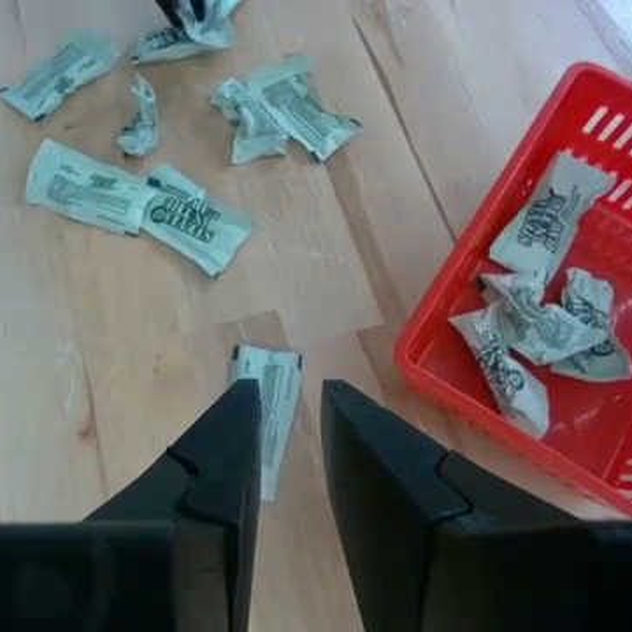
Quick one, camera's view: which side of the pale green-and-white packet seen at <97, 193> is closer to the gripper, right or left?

right

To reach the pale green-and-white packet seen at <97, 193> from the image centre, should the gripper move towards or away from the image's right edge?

away from

